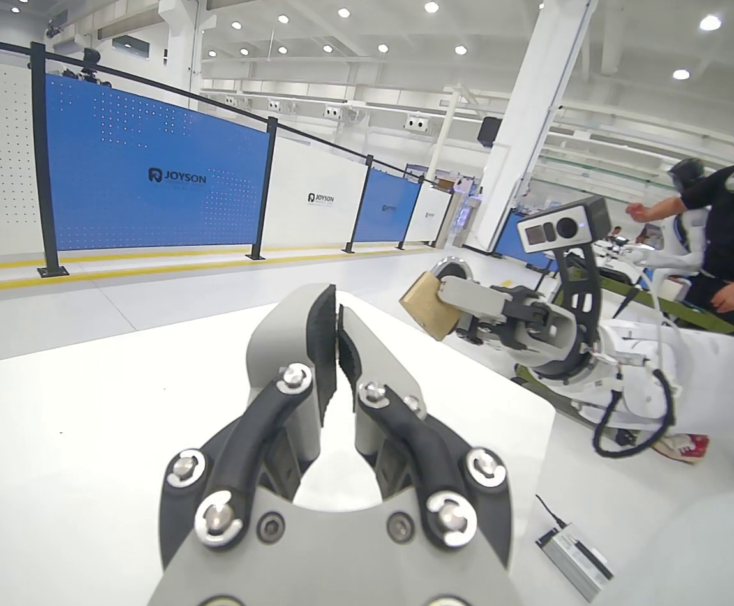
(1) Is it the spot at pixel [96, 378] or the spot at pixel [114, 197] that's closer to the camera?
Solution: the spot at pixel [96, 378]
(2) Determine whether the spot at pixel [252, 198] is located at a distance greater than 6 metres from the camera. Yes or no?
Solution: no
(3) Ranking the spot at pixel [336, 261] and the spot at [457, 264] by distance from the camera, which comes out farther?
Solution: the spot at pixel [336, 261]
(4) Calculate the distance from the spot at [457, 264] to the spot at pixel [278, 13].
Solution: 9.24 metres
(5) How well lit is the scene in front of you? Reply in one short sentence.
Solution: The scene is brightly lit, with many ceiling lights on.
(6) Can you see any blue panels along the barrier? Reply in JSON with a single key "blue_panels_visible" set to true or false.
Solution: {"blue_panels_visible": true}
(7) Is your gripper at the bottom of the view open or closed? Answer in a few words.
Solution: Closed, or very nearly so.
